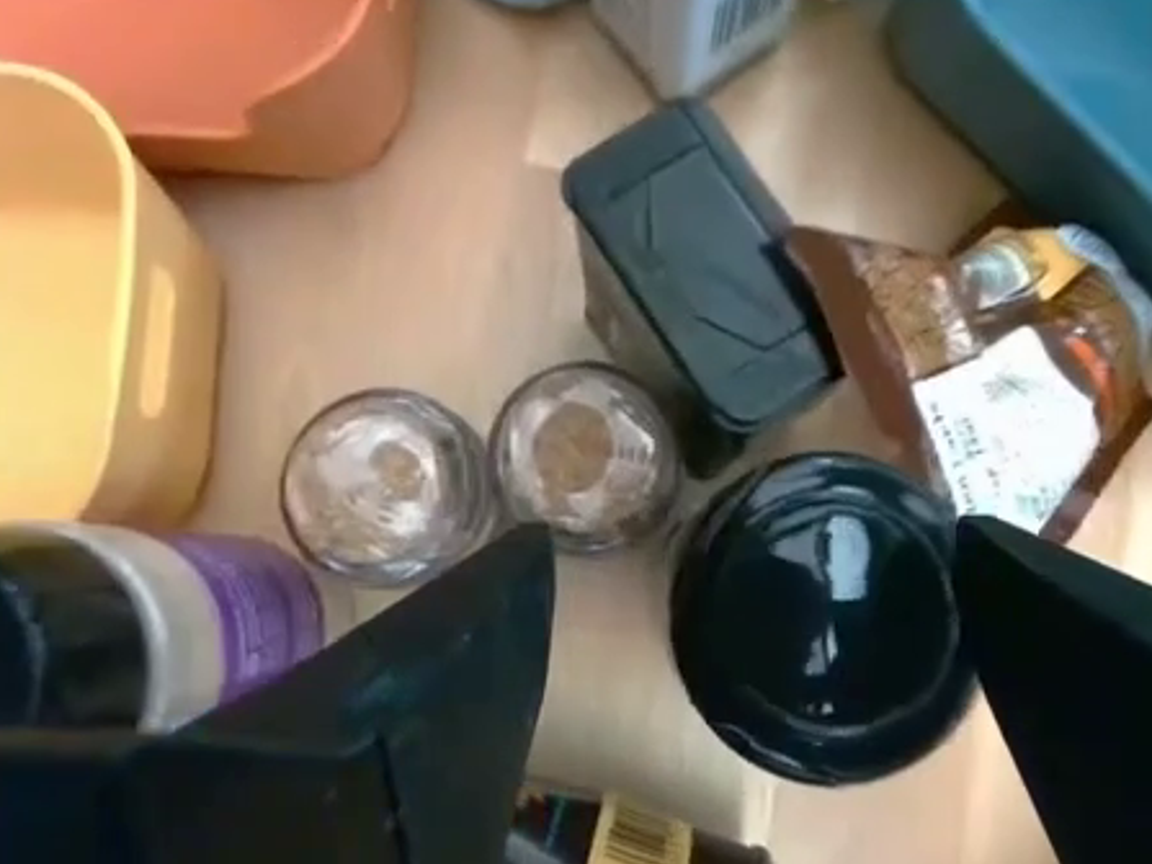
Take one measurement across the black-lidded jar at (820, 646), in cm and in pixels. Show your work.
Physical span ~ 4.3 cm
Endpoints: (797, 458), (838, 783)
Span in pixels = sqrt((838 - 797)**2 + (783 - 458)**2) = 328 px
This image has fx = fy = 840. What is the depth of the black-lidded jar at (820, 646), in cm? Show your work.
Distance from the camera = focal length * physical span / span in pixels = 840 * 4.3 / 328 = 11.0 cm
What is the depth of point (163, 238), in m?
0.178
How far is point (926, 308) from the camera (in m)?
0.158
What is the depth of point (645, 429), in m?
0.161
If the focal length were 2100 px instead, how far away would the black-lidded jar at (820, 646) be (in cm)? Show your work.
Distance from the camera = focal length * physical span / span in pixels = 2100 * 4.3 / 328 = 27.5 cm
